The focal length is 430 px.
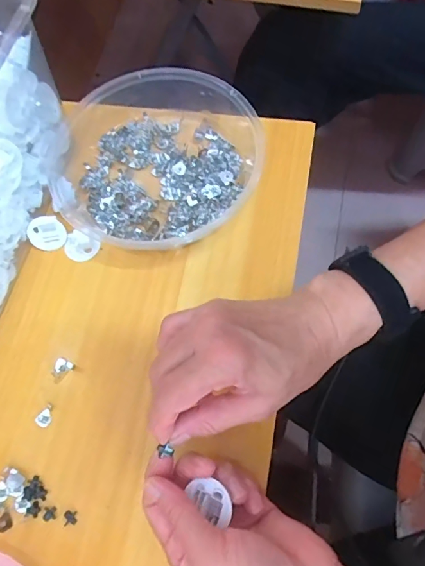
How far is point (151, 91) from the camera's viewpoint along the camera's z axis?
1.398 ft

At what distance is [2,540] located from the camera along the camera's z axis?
31.6cm

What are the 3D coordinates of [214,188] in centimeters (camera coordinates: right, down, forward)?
(0.1, -8.6, 39.4)

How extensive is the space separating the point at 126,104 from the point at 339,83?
0.35 metres

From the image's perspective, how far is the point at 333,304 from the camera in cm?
26.9

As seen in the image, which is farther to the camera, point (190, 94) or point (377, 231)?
point (377, 231)

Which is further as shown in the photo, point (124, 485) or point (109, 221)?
point (109, 221)

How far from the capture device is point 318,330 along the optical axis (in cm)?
26.3

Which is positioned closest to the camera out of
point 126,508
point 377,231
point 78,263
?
point 126,508

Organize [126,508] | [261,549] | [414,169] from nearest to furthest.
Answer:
1. [261,549]
2. [126,508]
3. [414,169]

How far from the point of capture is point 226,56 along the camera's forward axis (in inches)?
33.07

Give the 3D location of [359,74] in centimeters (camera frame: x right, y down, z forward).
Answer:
(20.7, -29.4, 61.0)

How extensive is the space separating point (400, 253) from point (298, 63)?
1.487 feet

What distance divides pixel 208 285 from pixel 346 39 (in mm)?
438

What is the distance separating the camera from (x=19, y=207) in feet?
1.21

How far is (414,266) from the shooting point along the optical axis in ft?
0.89

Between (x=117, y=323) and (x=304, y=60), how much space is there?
1.560 ft

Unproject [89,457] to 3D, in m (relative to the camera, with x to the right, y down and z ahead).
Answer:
(-0.095, 0.135, 0.334)

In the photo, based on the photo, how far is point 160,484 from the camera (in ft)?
0.87

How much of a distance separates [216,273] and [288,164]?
128 mm

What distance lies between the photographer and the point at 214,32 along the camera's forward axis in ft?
2.61

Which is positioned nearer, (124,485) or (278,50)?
(124,485)

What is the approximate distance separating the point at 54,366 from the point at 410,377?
1.059 feet
